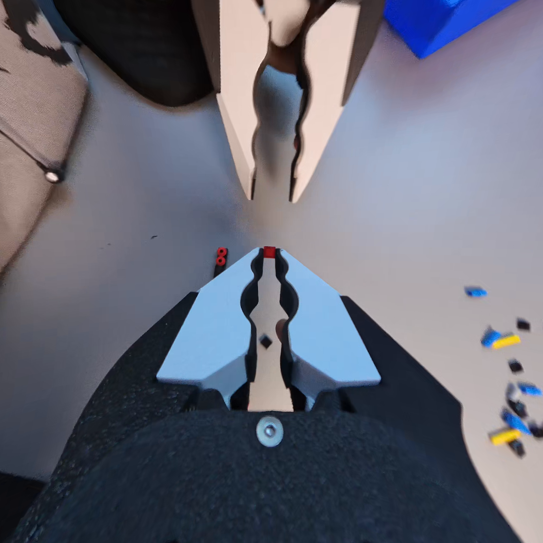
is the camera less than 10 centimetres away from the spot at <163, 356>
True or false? true
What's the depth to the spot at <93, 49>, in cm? 21.0 centimetres
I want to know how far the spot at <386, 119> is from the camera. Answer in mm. 219 millimetres
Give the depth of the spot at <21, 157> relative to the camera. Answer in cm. 17.3 centimetres
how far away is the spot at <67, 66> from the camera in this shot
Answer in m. 0.181 metres
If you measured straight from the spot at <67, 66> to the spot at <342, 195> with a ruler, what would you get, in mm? 247 millimetres
